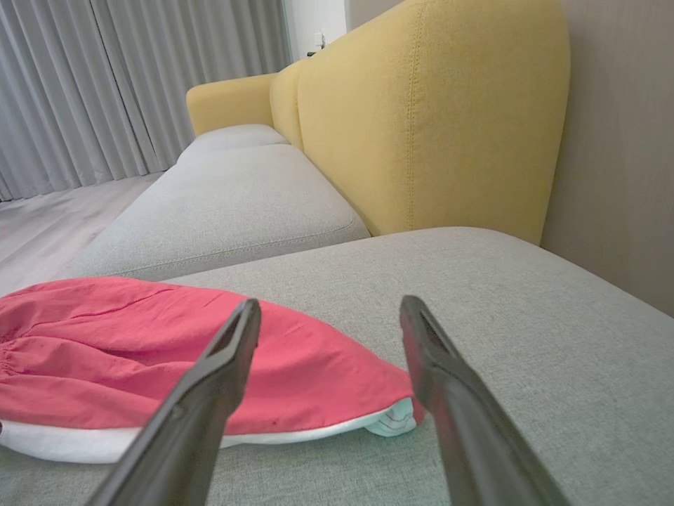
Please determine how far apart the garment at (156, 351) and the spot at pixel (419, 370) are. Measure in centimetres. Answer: 21 centimetres
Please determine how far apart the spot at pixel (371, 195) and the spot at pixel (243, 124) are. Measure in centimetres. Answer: 217 centimetres
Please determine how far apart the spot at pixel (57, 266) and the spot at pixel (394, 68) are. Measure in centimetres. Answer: 168 centimetres
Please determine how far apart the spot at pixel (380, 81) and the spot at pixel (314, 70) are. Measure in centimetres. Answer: 63 centimetres
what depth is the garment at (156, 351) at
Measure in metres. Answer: 0.23 metres
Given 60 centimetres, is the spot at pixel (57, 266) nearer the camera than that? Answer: no
